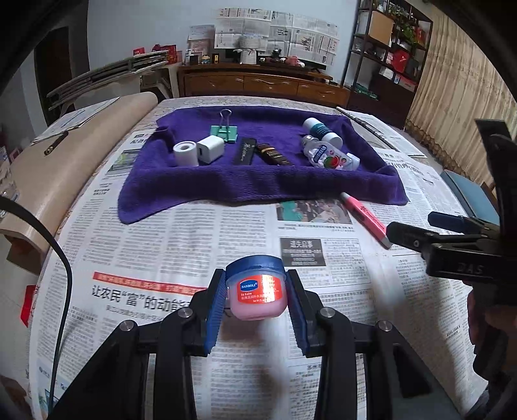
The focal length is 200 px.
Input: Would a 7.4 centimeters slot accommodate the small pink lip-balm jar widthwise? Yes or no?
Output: Yes
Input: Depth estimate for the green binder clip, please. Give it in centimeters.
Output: 27.9 centimeters
